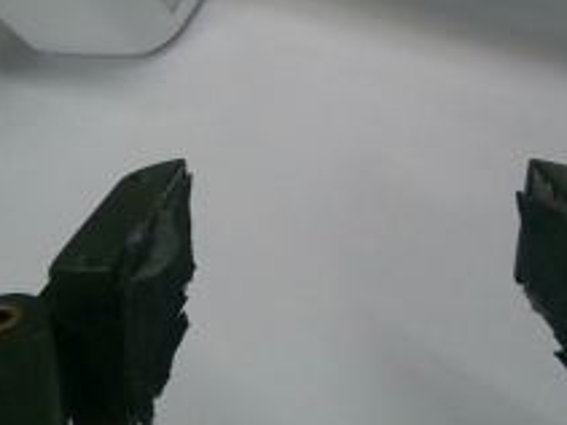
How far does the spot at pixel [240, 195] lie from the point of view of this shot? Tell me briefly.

Close to 235 mm.

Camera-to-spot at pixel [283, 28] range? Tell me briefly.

Estimated at 273 mm.

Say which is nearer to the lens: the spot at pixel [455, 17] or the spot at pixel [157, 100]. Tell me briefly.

The spot at pixel [455, 17] is the nearer one.

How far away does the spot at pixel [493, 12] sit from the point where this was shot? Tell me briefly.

Somewhere near 228 mm.

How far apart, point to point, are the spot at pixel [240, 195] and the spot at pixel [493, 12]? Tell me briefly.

It's about 126 mm.

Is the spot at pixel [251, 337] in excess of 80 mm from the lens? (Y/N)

Y

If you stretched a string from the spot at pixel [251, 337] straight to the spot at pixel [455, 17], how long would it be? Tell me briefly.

I'd say 152 mm.

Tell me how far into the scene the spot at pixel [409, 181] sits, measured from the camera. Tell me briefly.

Its depth is about 208 mm.

